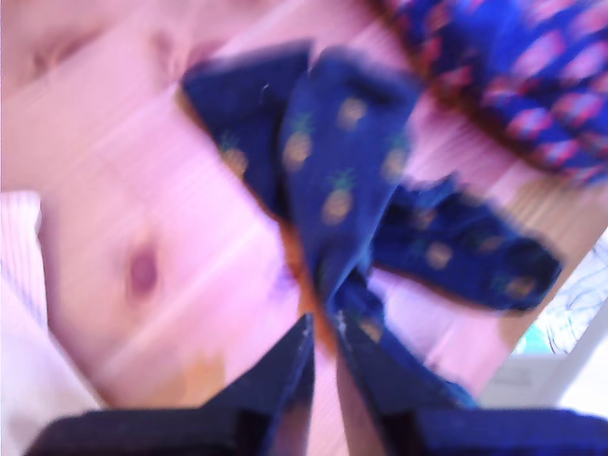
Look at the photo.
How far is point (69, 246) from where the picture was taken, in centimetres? Maybe 23.8 centimetres.
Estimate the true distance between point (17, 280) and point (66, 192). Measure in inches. approx 2.1 inches
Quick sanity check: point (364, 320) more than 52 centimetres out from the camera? No.
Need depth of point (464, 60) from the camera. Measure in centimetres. It's roughly 27.2 centimetres from the lens.
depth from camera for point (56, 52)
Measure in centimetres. Roughly 24.7 centimetres from the viewpoint.
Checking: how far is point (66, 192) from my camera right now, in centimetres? Looks like 24.0 centimetres.
